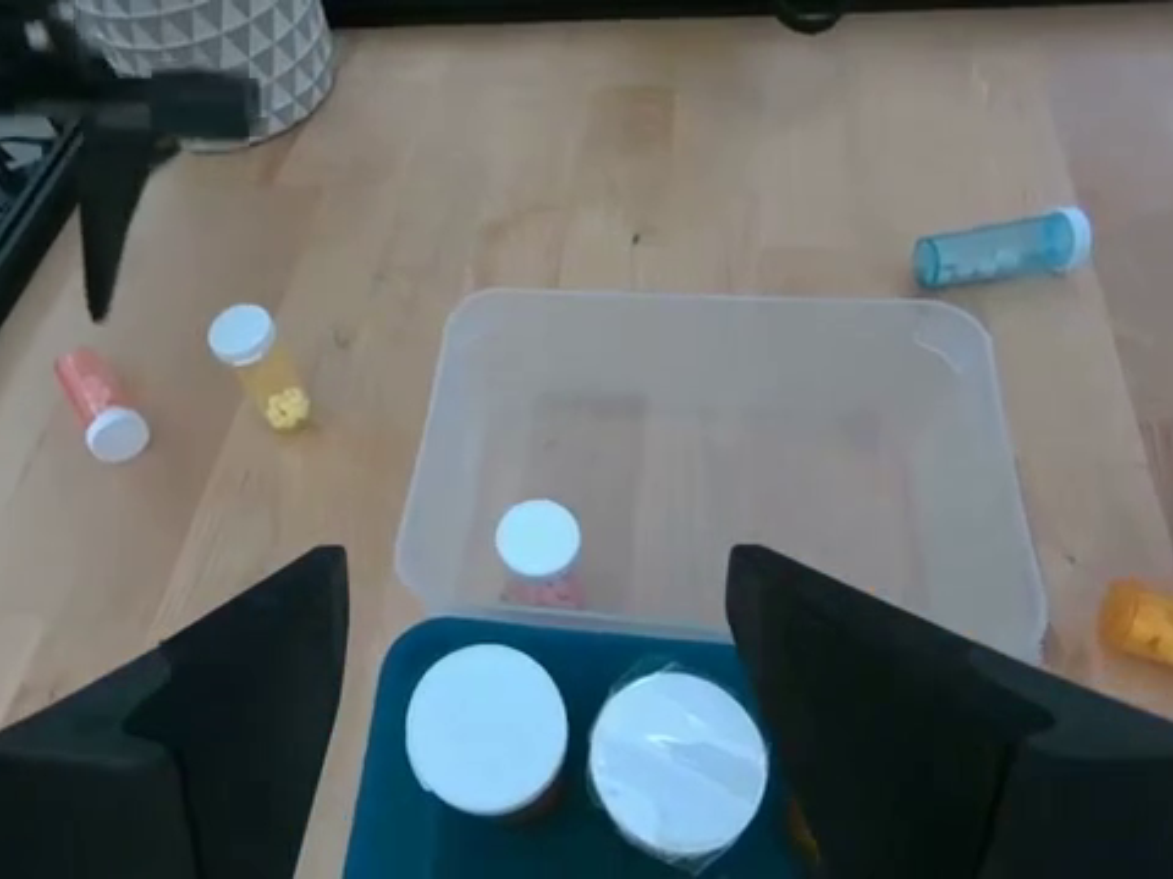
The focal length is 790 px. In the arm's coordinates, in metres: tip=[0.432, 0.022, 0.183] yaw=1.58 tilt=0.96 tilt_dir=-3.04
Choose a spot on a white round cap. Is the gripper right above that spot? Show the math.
White round cap: pixel (489, 716)
Where the gripper would land: (574, 800)
Offset right in the picture ≈ -0.022 m
Offset up in the picture ≈ 0.016 m
Picture right, in the arm's axes = (cos(yaw), sin(yaw)) = (cos(1.58), sin(1.58)) = (-0.009, 1.000)
Picture up, in the arm's axes = (-sin(yaw), cos(yaw)) = (-1.000, -0.009)
Move = offset right × picture right + offset up × picture up = -0.022 × (-0.009, 1.000) + 0.016 × (-1.000, -0.009) = (-0.016, -0.022) m
New position = tip + move = (0.432, 0.022) + (-0.016, -0.022) = (0.416, 0.000) m
Distance to move = √((-0.016)² + (-0.022)²) = 0.027 m
Lined up (within 0.02 m)? 0.027 ≥ 0.02, so no
